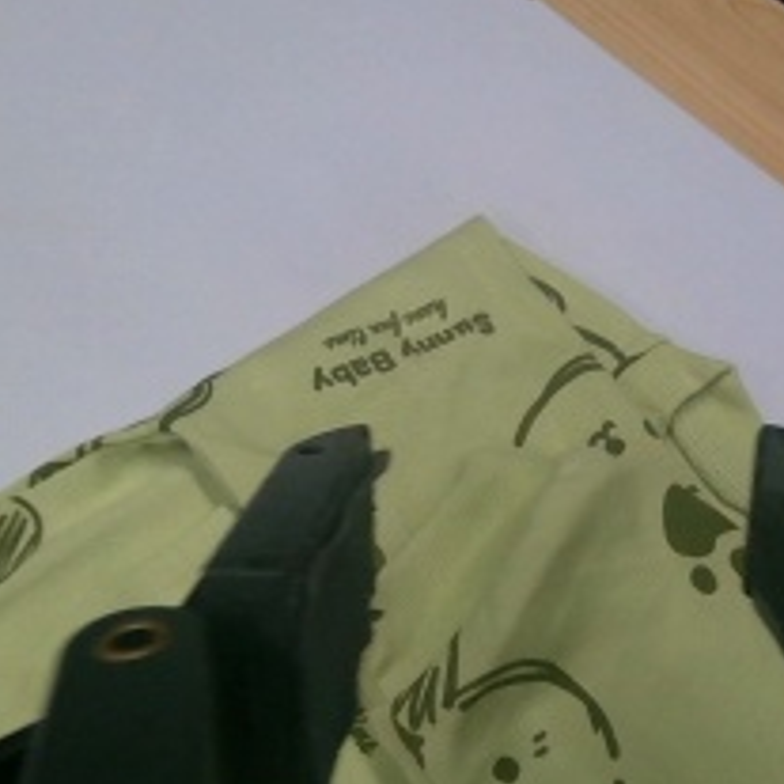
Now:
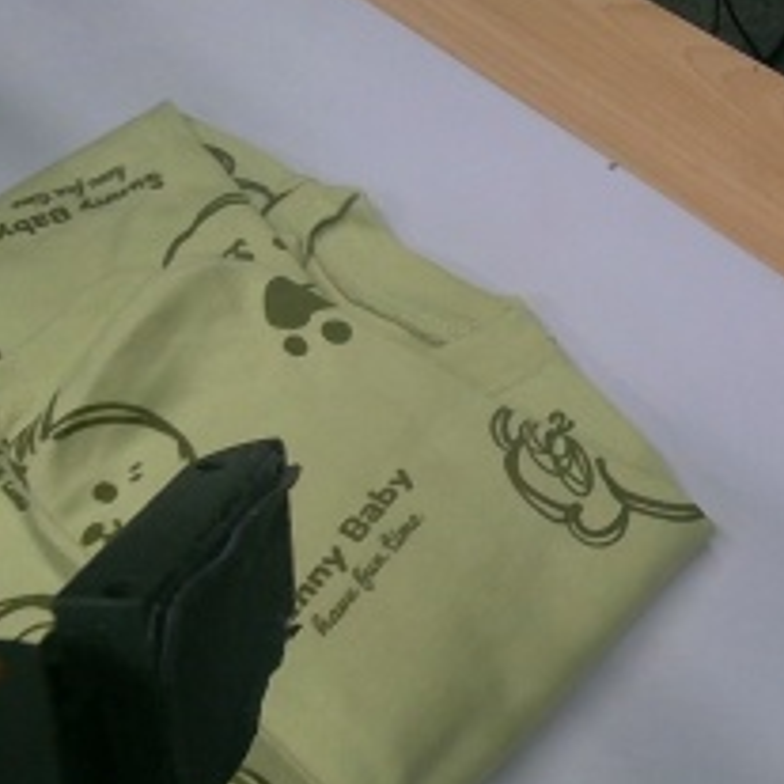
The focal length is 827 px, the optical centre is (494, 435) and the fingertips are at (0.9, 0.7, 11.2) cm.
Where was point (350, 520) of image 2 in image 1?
out of view
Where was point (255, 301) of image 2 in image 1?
[653, 516]
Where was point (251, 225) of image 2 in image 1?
[617, 401]
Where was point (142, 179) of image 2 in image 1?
[469, 320]
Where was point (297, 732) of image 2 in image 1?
out of view
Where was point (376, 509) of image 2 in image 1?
out of view
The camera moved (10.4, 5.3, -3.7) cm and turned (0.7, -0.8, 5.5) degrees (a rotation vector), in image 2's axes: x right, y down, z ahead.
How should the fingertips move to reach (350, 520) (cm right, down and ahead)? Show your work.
Match in image 1: out of view, so can't triangulate
Estimated depth ~ 19.1 cm
Right of the camera = (x - centre x) * depth / focal length = (350 - 494) * 19.1 / 827 = -3.3 cm
Down from the camera = (y - centre y) * depth / focal length = (520 - 435) * 19.1 / 827 = 2.0 cm
From the fingertips = (right, down, depth) - fingertips = (-3.3, 2.0, 19.1) - (0.9, 0.7, 11.2) = (-4.2, 1.3, 7.9) cm
Between the fingers? no
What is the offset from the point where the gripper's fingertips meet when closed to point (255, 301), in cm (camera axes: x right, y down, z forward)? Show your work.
Match in image 1: (653, 516)
Lens distortion: small
Without the rotation = (653, 516) rotated by (-0.7, 0.8, -5.5) degrees = (673, 510)
Shift in x = 673 - 255 = 418 px
Pixels from centre = 673 - 494 = 179 px
Depth = (focal length * move right - pixels from centre * move ahead) / shift = (827 * 10.4 - 179 * (-3.7)) / 418 = (8600.8 - (-662.3)) / 418 = 9263.1 / 418 = 22.2 cm
Right of the camera = (x - centre x) * depth / focal length = (255 - 494) * 22.2 / 827 = -6.4 cm
Down from the camera = (y - centre y) * depth / focal length = (301 - 435) * 22.2 / 827 = -3.6 cm
From the fingertips = (right, down, depth) - fingertips = (-6.4, -3.6, 22.2) - (0.9, 0.7, 11.2) = (-7.3, -4.3, 11.0) cm
Between the fingers? no
